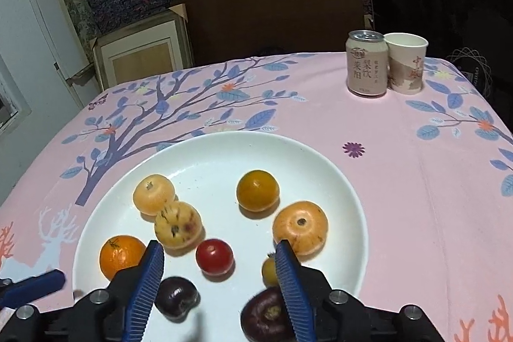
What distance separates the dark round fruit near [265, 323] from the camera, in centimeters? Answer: around 15.2 cm
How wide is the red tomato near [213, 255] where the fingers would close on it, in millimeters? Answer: around 28 mm
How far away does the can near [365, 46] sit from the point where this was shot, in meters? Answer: around 0.291 m
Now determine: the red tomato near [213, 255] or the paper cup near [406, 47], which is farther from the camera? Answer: the paper cup
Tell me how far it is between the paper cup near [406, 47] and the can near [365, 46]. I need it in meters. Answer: around 0.064 m
